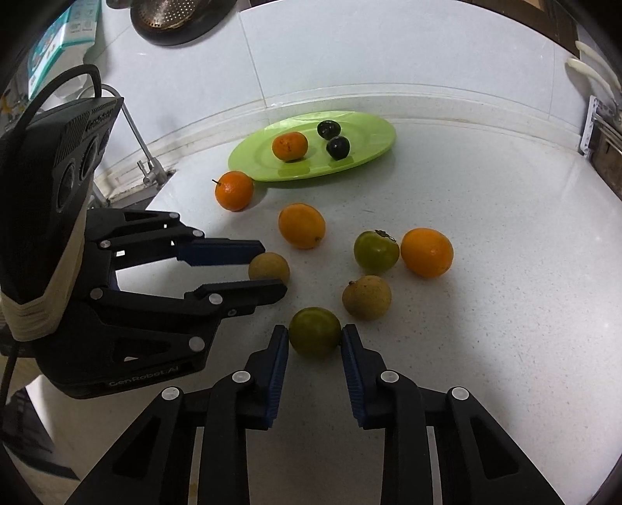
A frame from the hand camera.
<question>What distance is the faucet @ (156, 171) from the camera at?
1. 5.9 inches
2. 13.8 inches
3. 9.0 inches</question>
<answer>2</answer>
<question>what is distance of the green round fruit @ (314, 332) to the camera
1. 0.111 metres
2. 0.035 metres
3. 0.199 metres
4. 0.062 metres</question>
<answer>1</answer>
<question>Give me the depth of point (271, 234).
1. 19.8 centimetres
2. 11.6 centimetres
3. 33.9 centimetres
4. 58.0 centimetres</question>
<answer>1</answer>
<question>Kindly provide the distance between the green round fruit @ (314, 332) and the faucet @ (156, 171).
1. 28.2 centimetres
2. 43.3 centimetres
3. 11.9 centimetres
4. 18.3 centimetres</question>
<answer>2</answer>
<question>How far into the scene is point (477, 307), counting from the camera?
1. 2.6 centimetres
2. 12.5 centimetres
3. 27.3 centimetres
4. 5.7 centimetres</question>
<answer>2</answer>
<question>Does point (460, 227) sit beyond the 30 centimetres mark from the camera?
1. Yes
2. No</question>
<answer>2</answer>
